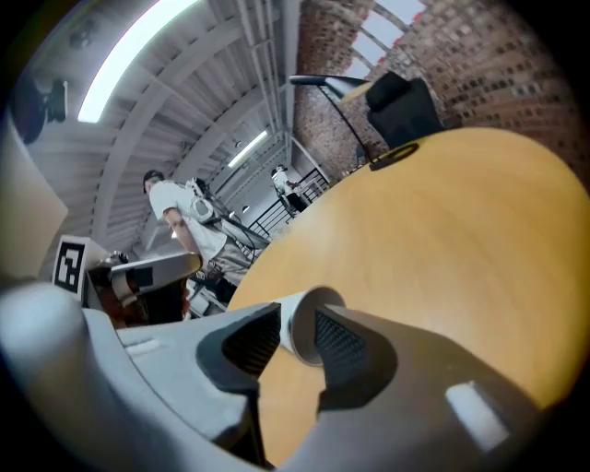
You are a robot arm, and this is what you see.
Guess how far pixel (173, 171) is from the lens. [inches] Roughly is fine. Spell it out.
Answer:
ninety-four inches
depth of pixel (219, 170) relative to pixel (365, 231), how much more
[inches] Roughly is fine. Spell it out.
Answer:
one hundred forty-five inches
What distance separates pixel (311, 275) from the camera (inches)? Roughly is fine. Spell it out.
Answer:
eleven inches
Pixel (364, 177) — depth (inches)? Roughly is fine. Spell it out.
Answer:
twenty-two inches
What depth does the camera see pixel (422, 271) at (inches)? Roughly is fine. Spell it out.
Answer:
five inches
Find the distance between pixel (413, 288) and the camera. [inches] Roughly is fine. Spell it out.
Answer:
five inches
